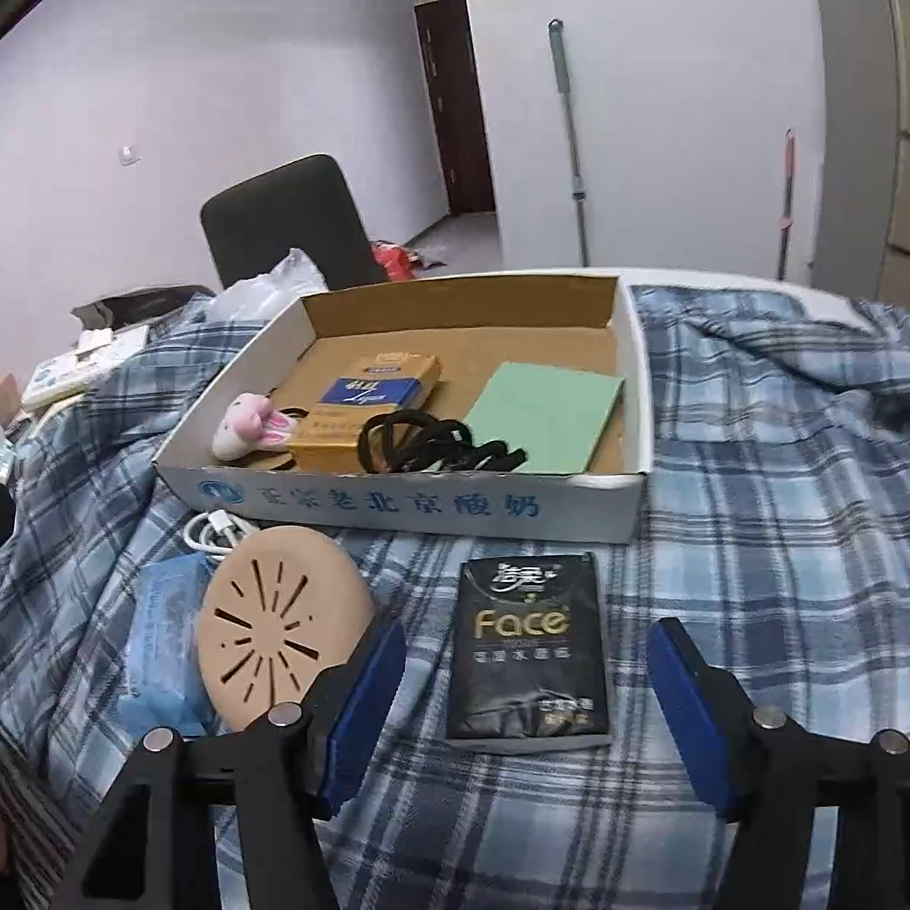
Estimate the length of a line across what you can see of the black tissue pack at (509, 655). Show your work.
True size ≈ 4.5 cm
Edge pixels: (452, 658), (602, 651)
Size in pixels = √((602 − 452)² + (658 − 651)²) = 150 px
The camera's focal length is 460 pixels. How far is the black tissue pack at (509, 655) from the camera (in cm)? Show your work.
Depth = focal length × true size ÷ size in pixels = 460 × 4.5 ÷ 150 = 13.8 cm
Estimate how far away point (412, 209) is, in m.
3.00
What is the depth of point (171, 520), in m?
0.21
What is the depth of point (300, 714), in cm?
7.2
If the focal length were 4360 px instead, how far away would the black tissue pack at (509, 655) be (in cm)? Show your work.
Depth = focal length × true size ÷ size in pixels = 4360 × 4.5 ÷ 150 = 130.8 cm
